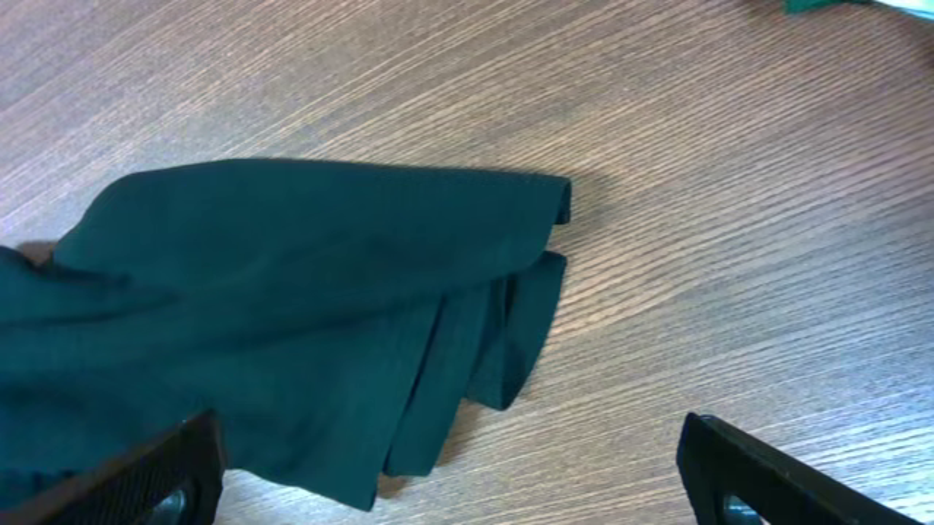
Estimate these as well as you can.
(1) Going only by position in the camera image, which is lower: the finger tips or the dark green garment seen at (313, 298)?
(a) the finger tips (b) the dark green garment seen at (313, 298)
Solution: a
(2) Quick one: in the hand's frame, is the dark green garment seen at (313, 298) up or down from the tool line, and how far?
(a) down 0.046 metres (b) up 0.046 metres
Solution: a
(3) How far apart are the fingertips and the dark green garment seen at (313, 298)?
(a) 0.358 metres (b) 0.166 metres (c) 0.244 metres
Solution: b
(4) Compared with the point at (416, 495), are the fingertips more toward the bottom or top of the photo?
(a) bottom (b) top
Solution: b
